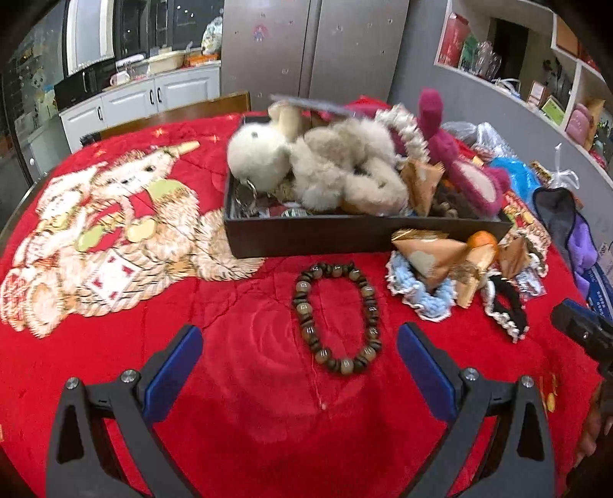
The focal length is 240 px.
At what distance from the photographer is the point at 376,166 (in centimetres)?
15.3

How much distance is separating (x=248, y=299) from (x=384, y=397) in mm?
107

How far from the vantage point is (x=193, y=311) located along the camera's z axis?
5.52 inches

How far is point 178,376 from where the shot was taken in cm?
7.9

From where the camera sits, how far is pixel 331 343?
13.8 centimetres

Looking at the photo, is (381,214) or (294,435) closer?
(294,435)

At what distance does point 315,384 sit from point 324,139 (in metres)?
0.159

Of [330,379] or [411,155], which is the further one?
[411,155]

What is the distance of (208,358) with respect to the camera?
4.83 inches

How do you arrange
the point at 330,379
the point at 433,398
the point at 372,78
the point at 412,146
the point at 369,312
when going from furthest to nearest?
the point at 372,78 > the point at 412,146 > the point at 369,312 > the point at 330,379 > the point at 433,398

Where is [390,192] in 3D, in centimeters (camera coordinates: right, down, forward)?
(5.8, -4.1, 14.0)

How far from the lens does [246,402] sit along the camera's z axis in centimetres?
10.9

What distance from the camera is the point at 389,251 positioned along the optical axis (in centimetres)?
19.2

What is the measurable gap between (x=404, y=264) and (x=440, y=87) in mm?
1111

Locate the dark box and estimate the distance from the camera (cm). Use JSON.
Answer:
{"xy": [345, 234], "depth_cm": 16.7}

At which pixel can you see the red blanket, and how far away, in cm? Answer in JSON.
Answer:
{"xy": [245, 383], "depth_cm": 11.7}

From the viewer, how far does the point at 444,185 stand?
0.650 ft

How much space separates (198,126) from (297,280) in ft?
1.095

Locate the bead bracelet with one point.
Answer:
(337, 318)

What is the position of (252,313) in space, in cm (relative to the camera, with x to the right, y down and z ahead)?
(-3.1, 3.7, 14.6)
